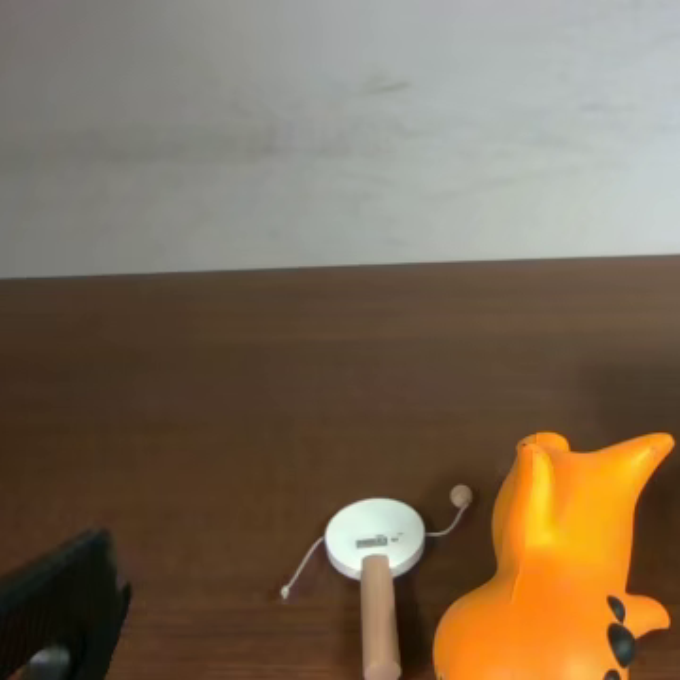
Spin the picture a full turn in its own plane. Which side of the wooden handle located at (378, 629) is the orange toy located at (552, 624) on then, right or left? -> right
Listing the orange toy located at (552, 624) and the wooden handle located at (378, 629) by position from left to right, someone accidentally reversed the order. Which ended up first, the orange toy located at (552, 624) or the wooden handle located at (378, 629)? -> the orange toy
